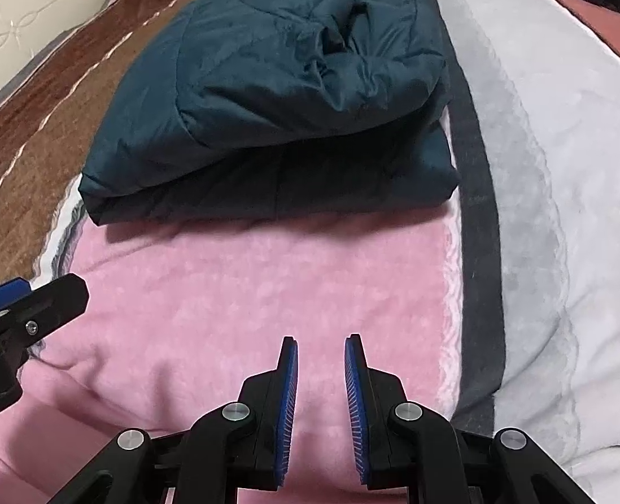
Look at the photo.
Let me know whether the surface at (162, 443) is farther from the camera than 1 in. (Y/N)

Y

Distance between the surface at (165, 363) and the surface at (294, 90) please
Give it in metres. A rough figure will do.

roughly 0.19 m

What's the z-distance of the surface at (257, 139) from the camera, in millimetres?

roughly 175 mm

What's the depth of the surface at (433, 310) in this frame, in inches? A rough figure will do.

roughly 8 in

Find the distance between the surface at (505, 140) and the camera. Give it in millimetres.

roughly 246 mm

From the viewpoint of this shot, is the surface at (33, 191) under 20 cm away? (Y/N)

N

